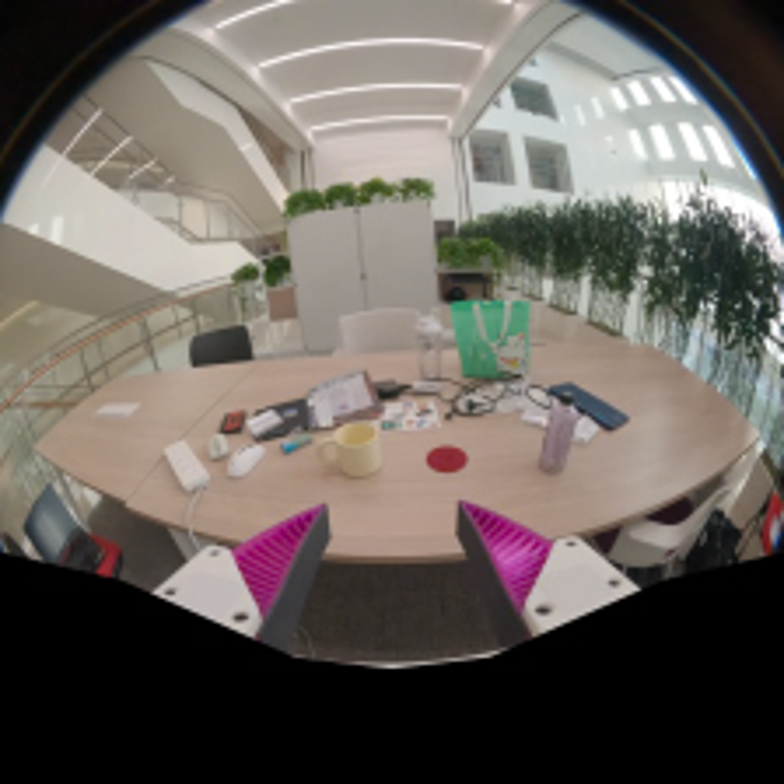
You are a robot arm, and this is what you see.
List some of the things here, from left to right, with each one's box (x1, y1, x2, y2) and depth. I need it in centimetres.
white power strip: [164, 441, 210, 494]; 59.1 cm
white computer mouse: [228, 444, 266, 476]; 64.5 cm
white cabinet: [287, 203, 438, 350]; 297.2 cm
yellow mug: [318, 424, 382, 480]; 59.6 cm
white chair: [340, 308, 420, 354]; 143.4 cm
sticker sheet: [382, 399, 441, 430]; 85.4 cm
clear plastic bottle: [416, 315, 441, 382]; 95.3 cm
red round coaster: [427, 448, 469, 472]; 65.6 cm
black cable: [434, 374, 522, 420]; 87.5 cm
green tote bag: [452, 301, 528, 378]; 96.1 cm
white chair: [522, 536, 640, 637]; 6.8 cm
purple water bottle: [539, 392, 581, 472]; 55.7 cm

